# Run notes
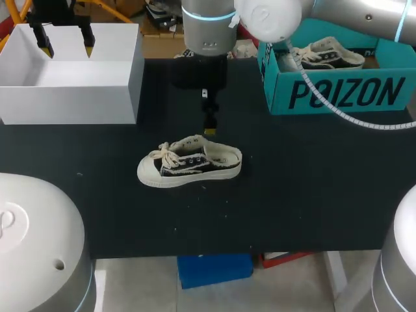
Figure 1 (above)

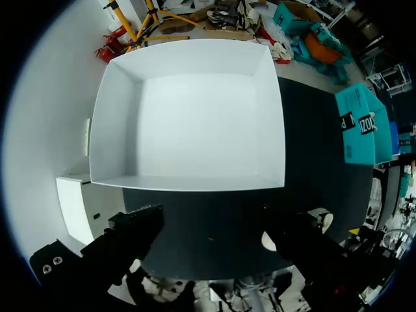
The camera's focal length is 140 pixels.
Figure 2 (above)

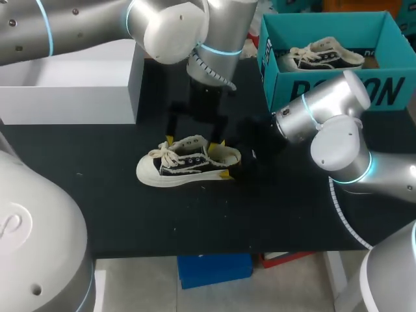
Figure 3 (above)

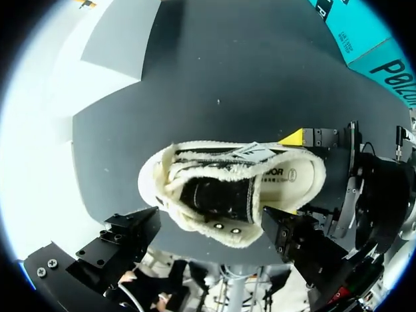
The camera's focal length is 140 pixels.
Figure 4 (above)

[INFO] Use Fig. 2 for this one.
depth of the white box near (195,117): 34.3 centimeters
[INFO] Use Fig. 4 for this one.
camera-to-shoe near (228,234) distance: 11.2 centimeters
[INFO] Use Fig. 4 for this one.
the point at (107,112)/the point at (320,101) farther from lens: the point at (107,112)
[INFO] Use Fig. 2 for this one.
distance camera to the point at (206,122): 34.4 centimeters
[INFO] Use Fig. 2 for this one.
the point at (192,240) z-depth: 34.7 centimeters
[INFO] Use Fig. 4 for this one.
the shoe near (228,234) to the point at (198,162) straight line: 7.7 centimeters
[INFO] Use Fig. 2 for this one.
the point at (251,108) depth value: 34.4 centimeters
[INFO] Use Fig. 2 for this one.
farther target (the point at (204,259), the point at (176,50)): the point at (204,259)
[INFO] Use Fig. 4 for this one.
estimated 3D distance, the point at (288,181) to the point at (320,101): 13.6 centimeters
